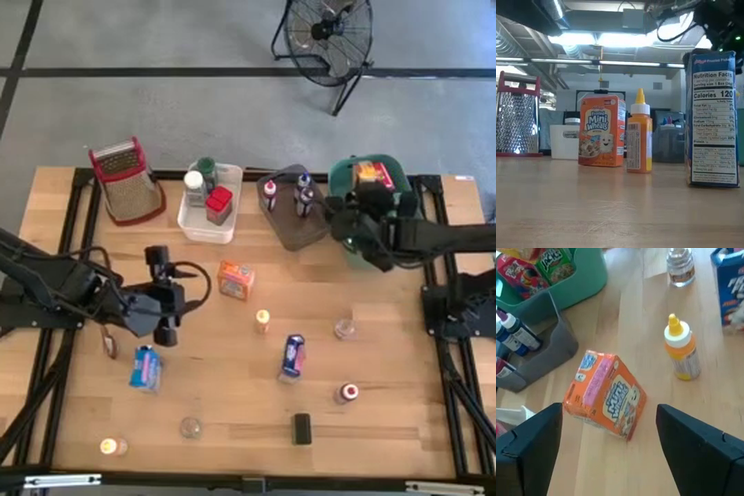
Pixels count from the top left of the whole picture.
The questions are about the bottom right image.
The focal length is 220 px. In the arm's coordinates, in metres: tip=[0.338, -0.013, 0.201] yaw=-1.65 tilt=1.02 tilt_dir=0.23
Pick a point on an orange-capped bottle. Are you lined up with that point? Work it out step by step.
Orange-capped bottle: pixel (682, 348)
Spot straight below the gripper: (675, 478)
Offset right in the picture ≈ 0.045 m
Offset up in the picture ≈ 0.118 m
Picture right, in the arm's axes = (cos(yaw), sin(yaw)) = (cos(-1.65), sin(-1.65)) = (-0.079, -0.997)
Picture up, in the arm's axes = (-sin(yaw), cos(yaw)) = (0.997, -0.079)
Move = offset right × picture right + offset up × picture up = 0.045 × (-0.079, -0.997) + 0.118 × (0.997, -0.079) = (0.114, -0.054) m
Goal = tip + move = (0.338, -0.013) + (0.114, -0.054) = (0.452, -0.067) m
Distance to move = √(0.114² + (-0.054)²) = 0.126 m
Lined up (within 0.02 m)? 0.126 ≥ 0.02, so no
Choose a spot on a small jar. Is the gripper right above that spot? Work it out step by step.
Small jar: pixel (680, 264)
Spot straight below the gripper: (675, 478)
Offset right in the picture ≈ 0.081 m
Offset up in the picture ≈ 0.303 m
Picture right, in the arm's axes = (cos(yaw), sin(yaw)) = (cos(-1.65), sin(-1.65)) = (-0.079, -0.997)
Picture up, in the arm's axes = (-sin(yaw), cos(yaw)) = (0.997, -0.079)
Move = offset right × picture right + offset up × picture up = 0.081 × (-0.079, -0.997) + 0.303 × (0.997, -0.079) = (0.296, -0.105) m
Goal = tip + move = (0.338, -0.013) + (0.296, -0.105) = (0.634, -0.118) m
Distance to move = √(0.296² + (-0.105)²) = 0.314 m
Lined up (within 0.02 m)? 0.314 ≥ 0.02, so no
